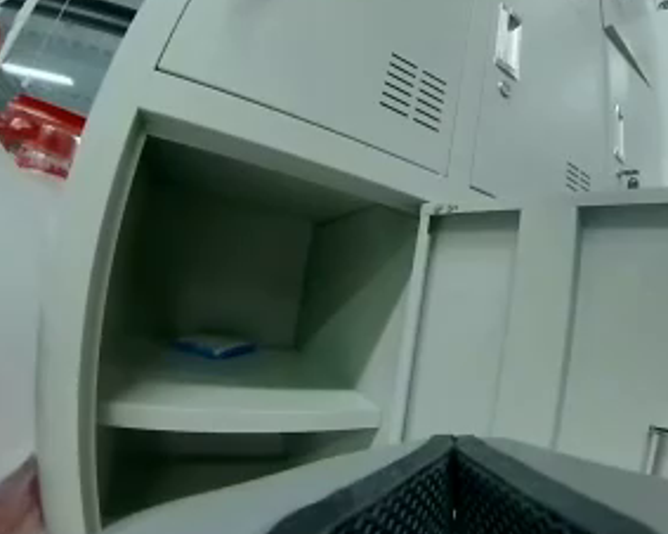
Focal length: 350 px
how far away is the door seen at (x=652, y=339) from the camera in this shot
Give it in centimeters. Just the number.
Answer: 16.1
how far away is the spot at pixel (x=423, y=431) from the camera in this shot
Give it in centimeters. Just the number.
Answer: 30.8
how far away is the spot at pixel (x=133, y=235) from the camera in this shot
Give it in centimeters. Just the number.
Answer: 57.1
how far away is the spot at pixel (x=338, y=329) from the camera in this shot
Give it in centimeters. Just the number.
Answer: 50.9
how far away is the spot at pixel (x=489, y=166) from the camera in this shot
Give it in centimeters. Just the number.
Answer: 35.3
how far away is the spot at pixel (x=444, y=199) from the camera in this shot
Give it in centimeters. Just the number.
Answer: 32.9
